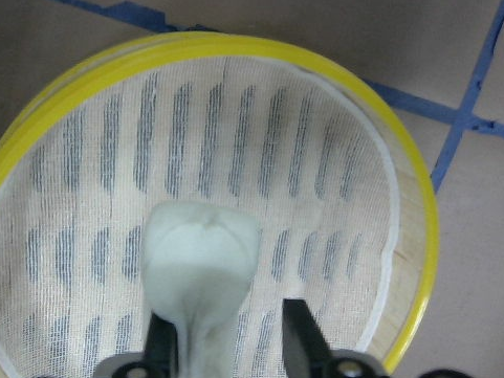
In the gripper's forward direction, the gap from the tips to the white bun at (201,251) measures 16 millimetres.
